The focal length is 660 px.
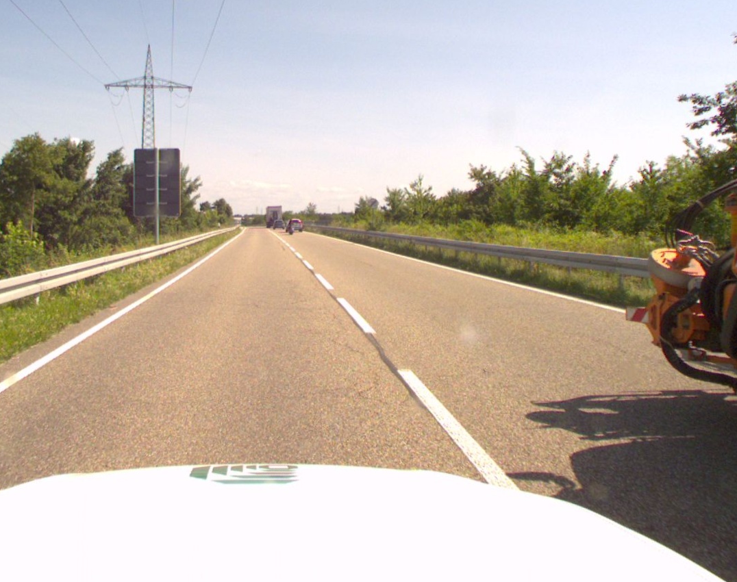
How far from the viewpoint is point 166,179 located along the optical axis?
30.4 m

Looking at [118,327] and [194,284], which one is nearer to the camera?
[118,327]

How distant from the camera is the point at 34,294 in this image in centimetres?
942

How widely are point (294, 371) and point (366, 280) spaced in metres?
9.96

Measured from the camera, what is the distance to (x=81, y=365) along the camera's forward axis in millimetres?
6574

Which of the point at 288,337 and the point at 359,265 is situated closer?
the point at 288,337

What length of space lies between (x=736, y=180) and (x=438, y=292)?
8.07 metres

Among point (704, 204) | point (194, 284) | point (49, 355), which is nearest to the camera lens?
point (704, 204)

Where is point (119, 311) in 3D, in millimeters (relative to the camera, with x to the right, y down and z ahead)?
(-4205, 378, 10589)

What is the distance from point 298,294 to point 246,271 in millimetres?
6260

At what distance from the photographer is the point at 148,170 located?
30248mm

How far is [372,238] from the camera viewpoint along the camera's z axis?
129 ft

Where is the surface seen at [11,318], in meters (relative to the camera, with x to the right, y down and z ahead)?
(-4.31, 0.37, 7.37)

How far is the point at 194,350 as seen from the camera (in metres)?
7.70

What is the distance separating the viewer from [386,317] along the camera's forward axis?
10.5 meters

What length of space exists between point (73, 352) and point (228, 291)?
6.71 m

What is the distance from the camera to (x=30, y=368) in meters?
6.42

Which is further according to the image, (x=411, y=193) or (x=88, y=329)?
(x=411, y=193)

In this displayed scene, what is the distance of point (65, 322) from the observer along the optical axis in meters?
8.79

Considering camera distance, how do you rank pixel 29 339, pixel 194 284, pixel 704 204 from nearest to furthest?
pixel 704 204
pixel 29 339
pixel 194 284

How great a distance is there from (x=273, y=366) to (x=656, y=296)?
3404mm

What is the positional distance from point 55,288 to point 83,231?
91.5 feet

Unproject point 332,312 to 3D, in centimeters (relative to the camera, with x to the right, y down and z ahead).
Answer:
(-69, 33, 1091)
